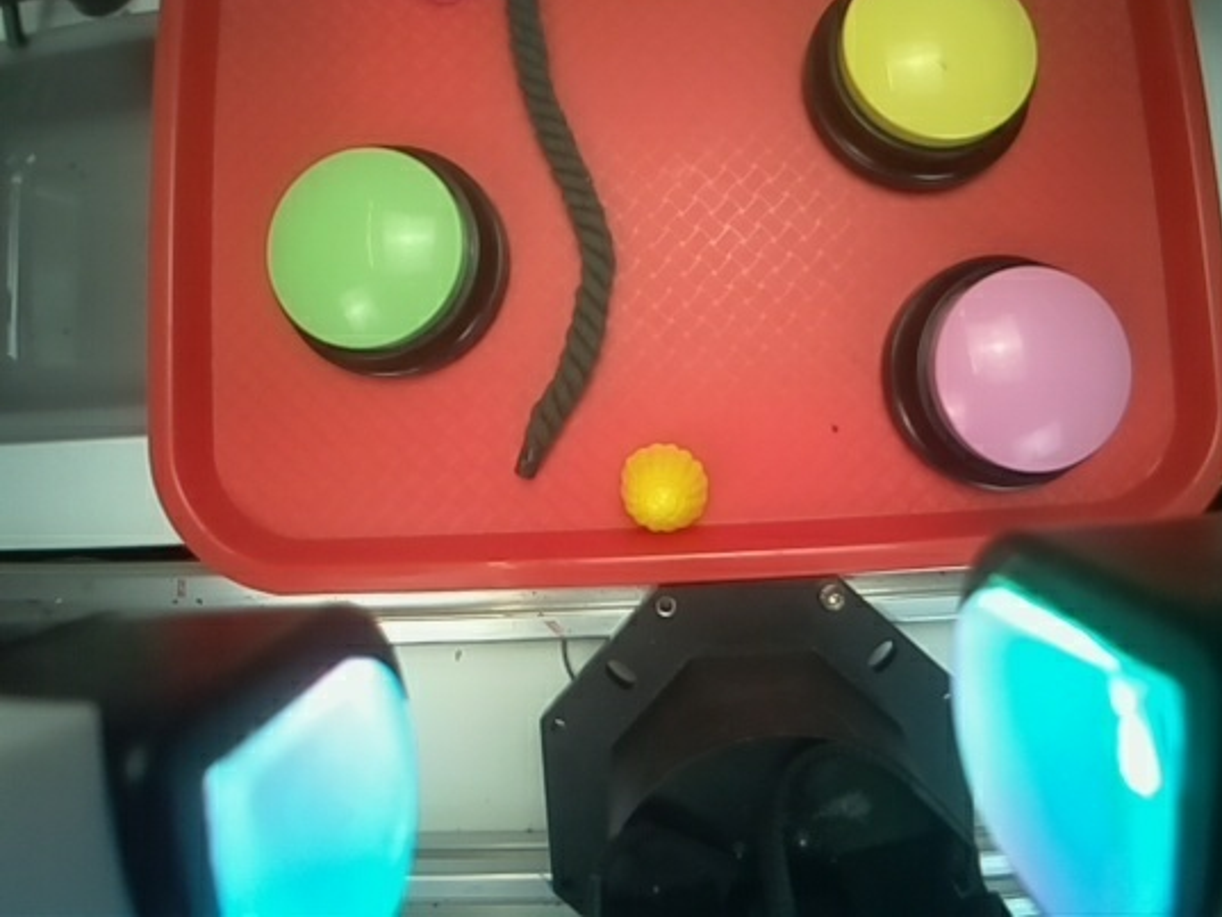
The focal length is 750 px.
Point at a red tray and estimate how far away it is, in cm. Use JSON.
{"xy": [752, 440], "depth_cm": 28.7}
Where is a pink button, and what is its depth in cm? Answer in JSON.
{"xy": [1029, 367], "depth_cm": 25.1}
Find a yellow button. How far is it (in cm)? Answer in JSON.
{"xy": [938, 46], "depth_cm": 26.3}
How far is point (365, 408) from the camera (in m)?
0.284
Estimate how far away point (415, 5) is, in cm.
29.7
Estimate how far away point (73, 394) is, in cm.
29.6
